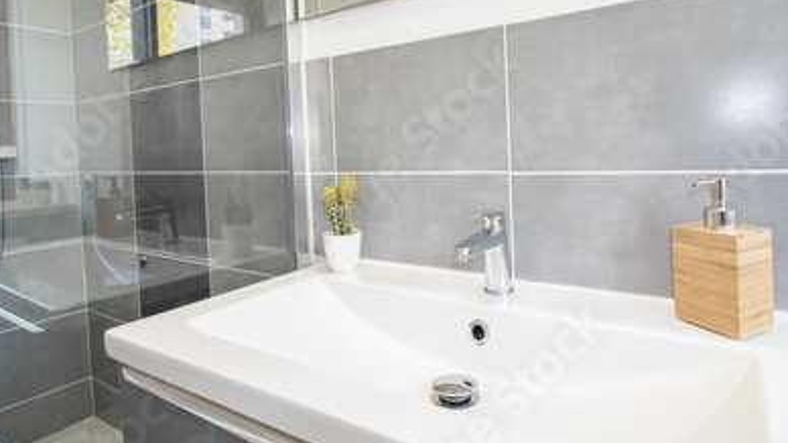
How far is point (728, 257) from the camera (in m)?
0.61
